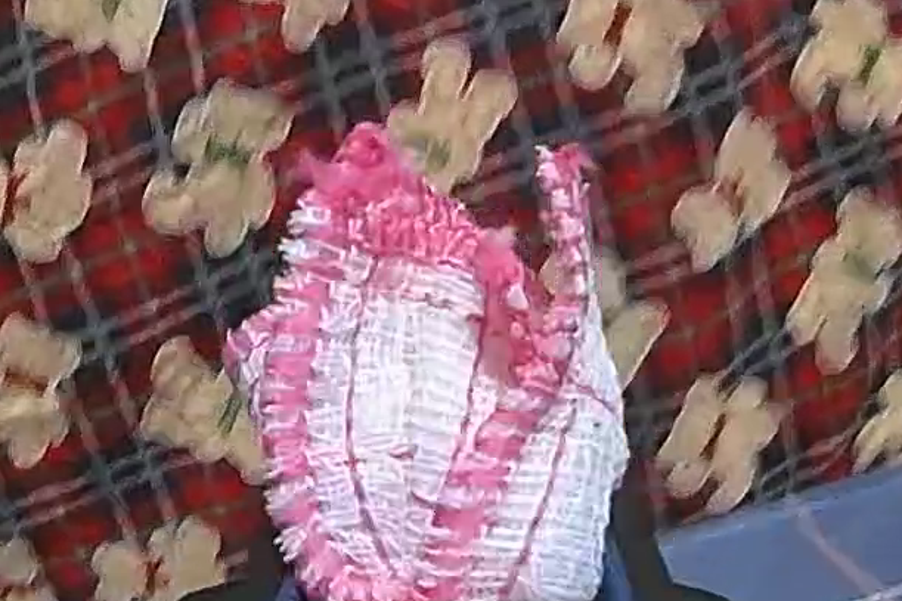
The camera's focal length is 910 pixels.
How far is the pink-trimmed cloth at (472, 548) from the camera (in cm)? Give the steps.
Actual size ≈ 3.6 cm
Opposite edges: (292, 566), (603, 535)
Size in the image = √((603 − 292)² + (566 − 535)²) = 313 px
Distance from the camera = focal length × actual size / size in the image = 910 × 3.6 / 313 = 10.5 cm
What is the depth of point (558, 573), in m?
0.099
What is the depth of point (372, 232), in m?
0.107
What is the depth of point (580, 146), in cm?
43.1
